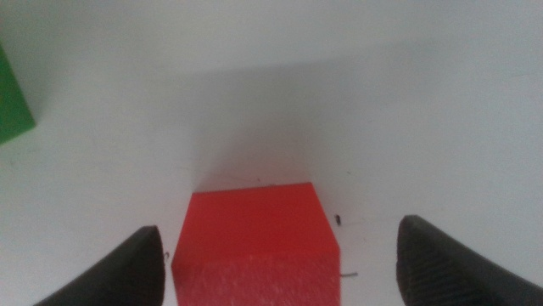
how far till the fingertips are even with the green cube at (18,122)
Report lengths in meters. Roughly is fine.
0.03m
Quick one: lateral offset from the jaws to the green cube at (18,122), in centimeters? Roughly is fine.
9cm to the left
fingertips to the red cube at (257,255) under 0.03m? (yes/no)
Yes
